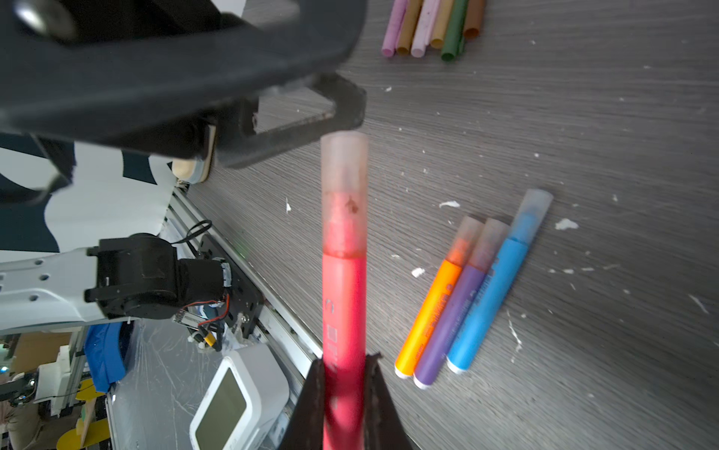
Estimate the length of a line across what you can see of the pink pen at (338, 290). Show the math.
Physical size ≈ 1.4 cm
Edge pixels: (322, 290), (366, 290)
Size in pixels = 366 - 322 = 44 px
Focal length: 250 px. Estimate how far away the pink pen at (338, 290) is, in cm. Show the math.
Depth = focal length · physical size / size in pixels = 250 · 1.4 / 44 = 8.0 cm
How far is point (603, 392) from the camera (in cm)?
14.7
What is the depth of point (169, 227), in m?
0.569
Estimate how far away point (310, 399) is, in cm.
7.1
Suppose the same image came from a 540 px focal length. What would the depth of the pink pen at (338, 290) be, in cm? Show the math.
Depth = focal length · physical size / size in pixels = 540 · 1.4 / 44 = 17.2 cm
